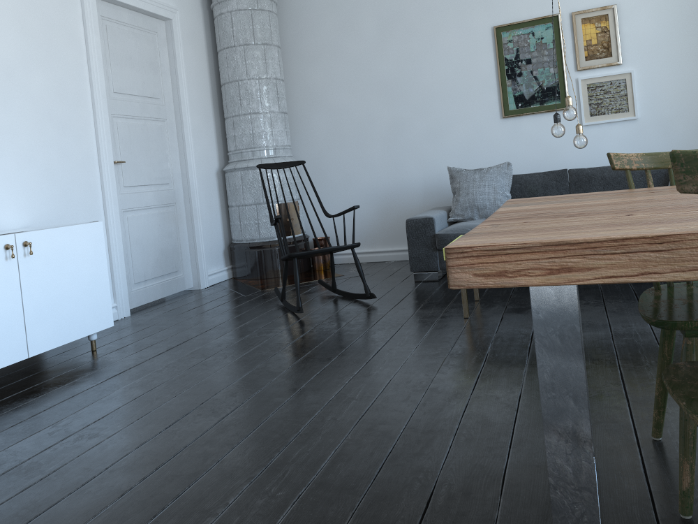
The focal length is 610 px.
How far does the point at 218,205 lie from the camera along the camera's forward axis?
576 cm

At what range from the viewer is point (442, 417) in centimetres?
214

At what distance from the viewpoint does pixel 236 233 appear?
571cm

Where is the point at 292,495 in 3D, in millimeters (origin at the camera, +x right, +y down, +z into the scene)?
(-153, 620, 1741)

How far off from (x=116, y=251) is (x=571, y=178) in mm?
3536

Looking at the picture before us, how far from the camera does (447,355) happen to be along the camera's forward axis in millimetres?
2791

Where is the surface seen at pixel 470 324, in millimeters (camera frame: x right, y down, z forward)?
(636, 323, 3293)

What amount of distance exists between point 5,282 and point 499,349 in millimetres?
2325

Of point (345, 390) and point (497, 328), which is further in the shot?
point (497, 328)

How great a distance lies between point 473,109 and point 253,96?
1998mm

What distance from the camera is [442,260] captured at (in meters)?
4.57

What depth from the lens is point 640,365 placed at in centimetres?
243

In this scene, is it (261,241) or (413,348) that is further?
(261,241)

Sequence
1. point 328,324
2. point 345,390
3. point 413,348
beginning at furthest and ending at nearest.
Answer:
point 328,324
point 413,348
point 345,390

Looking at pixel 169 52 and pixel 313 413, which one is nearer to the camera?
pixel 313 413

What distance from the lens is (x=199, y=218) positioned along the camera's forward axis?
5415 mm

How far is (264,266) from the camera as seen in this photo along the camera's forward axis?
560 cm

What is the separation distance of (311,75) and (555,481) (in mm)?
5255

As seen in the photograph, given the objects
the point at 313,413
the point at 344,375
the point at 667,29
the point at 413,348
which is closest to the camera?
the point at 313,413

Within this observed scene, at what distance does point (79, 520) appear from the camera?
1.73m

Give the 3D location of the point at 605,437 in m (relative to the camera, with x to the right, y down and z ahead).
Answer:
(0.75, 0.51, 1.88)

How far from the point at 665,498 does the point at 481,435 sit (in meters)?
0.56

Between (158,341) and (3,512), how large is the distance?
73.4 inches
